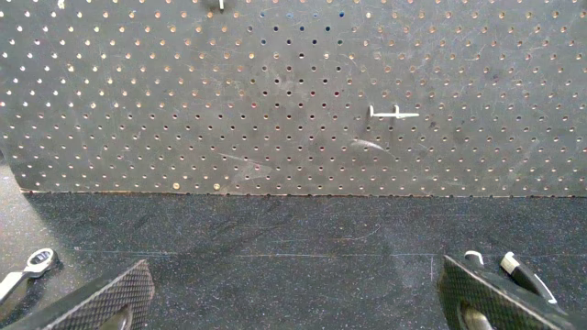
Q: Is it true that the wrench at (41, 261) is anywhere but the left half of the image?
A: no
Q: One statement says the wrench at (41, 261) is right of the image centre; another says it is left. Which should be rejected, the first or the second?
A: the first
